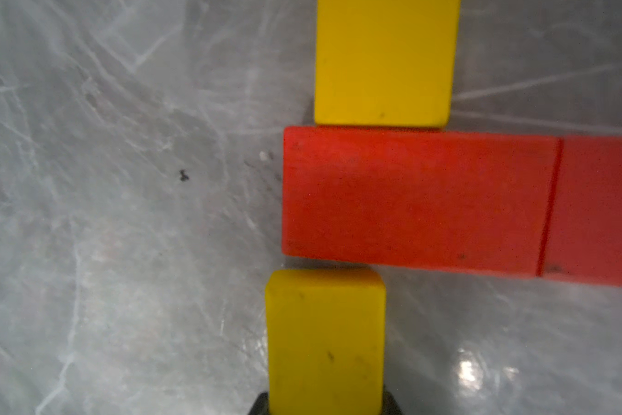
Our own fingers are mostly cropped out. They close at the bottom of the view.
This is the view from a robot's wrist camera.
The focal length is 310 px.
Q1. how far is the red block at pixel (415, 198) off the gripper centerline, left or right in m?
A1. Should be 0.023 m to the right.

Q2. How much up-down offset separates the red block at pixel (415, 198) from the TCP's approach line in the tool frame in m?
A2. Nudge it 0.064 m up.

